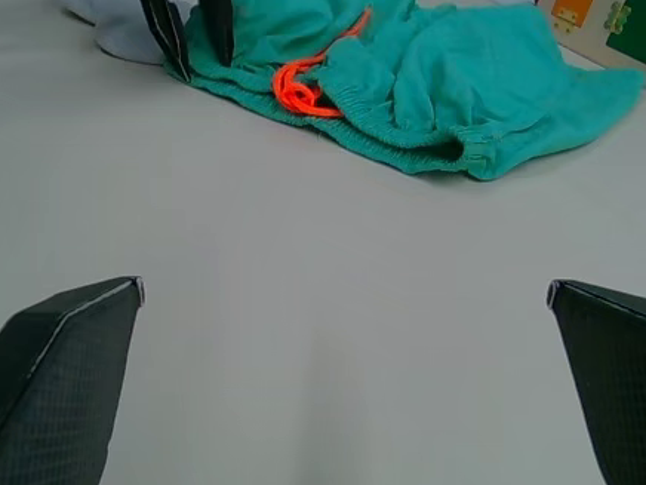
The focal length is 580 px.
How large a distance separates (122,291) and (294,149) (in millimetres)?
260

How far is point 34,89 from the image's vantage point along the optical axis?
350mm

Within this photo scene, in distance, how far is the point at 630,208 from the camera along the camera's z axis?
35.7cm

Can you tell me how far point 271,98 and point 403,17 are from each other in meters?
0.218

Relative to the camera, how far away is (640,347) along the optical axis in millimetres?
76

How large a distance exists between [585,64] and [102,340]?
0.651 meters

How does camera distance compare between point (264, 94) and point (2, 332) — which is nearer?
point (2, 332)

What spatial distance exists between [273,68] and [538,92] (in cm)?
22.6

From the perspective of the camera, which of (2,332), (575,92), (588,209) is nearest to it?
(2,332)

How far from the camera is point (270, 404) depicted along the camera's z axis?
0.629 ft

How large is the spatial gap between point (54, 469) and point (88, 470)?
11mm

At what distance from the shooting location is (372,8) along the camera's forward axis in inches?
20.57

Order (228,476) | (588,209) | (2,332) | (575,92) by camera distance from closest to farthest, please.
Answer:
1. (2,332)
2. (228,476)
3. (588,209)
4. (575,92)

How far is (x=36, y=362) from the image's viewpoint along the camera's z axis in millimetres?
64

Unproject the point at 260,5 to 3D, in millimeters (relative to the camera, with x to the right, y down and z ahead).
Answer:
(-44, -167, 409)

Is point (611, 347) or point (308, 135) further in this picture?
point (308, 135)

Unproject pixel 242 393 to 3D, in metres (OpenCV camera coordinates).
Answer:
(-0.027, 0.050, 0.193)

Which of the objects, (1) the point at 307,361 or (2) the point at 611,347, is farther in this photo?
(1) the point at 307,361

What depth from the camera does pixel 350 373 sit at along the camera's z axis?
20.9cm

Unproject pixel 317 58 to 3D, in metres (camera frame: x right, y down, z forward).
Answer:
(-0.004, -0.135, 0.428)

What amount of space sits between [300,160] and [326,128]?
0.038m

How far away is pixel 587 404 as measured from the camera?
91 millimetres

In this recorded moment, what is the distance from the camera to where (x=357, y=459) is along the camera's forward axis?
0.595 ft
